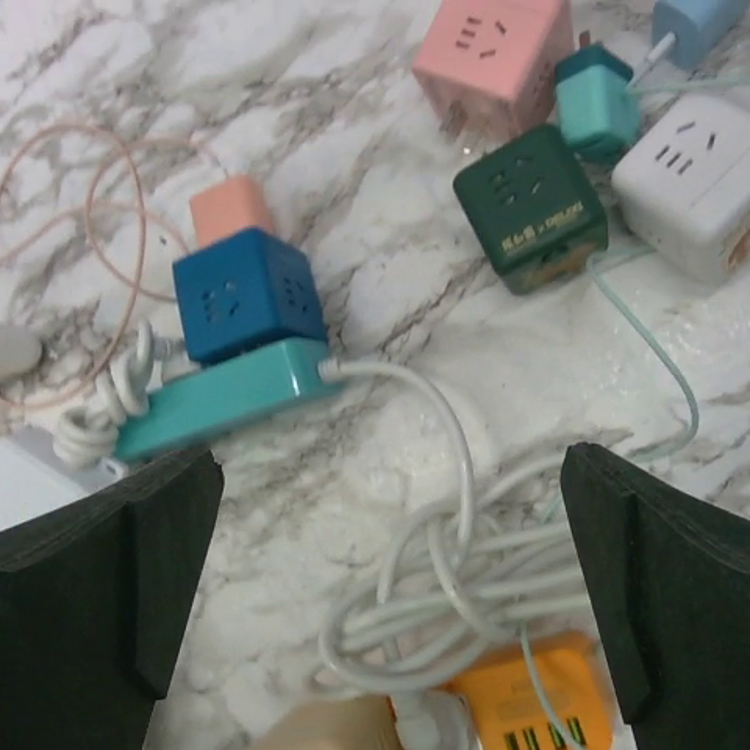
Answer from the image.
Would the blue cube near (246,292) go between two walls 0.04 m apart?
nope
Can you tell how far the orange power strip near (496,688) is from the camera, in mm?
That's 292 mm.
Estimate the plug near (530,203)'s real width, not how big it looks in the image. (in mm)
Somewhere near 56 mm.
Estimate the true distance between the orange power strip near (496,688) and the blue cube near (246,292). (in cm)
The distance is about 23.4 cm.
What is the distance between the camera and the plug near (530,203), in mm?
It's roughly 282 mm from the lens.
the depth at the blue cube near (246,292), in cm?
It's about 32.3 cm away.
